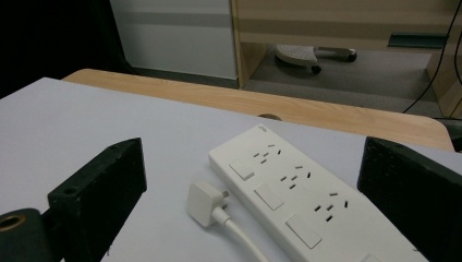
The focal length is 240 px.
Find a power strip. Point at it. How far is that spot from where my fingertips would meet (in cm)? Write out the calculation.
Where the fingertips would meet: pixel (249, 144), depth ≈ 11.2 cm
Power strip: pixel (294, 202), depth ≈ 22.3 cm
Forward = object depth − fingertip depth = 22.3 − 11.2 = 11.1 cm
Right of the fingertips ≈ 5.2 cm
Down from the fingertips ≈ 6.1 cm
Straight-line distance = √(forward² + right² + down²) = √(11.1² + 5.2² + 6.1²) = 13.7 cm
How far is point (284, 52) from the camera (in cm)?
177.7
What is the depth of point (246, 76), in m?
1.690
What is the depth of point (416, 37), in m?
1.105
